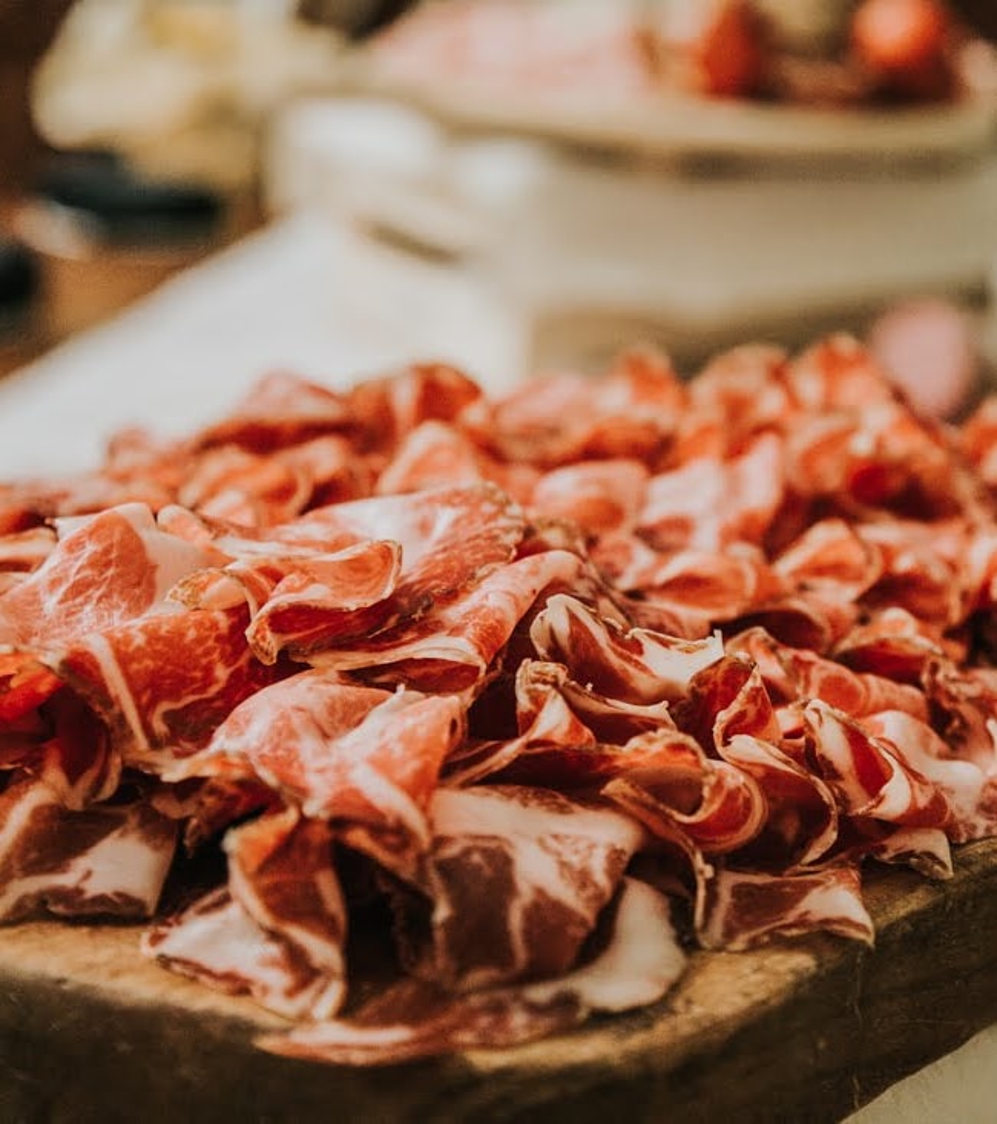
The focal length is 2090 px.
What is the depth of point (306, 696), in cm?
50.2
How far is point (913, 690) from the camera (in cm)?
58.9
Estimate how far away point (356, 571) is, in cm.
52.8
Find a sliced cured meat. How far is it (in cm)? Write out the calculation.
Position in the image: (505, 1011)
Edges: (266, 1048), (680, 946)
Apparent span = √((680 - 266)² + (1048 - 946)²) = 426 px
Real span ≈ 9.5 cm
Distance = focal length × real span / apparent span = 2090 × 9.5 / 426 = 46.6 cm
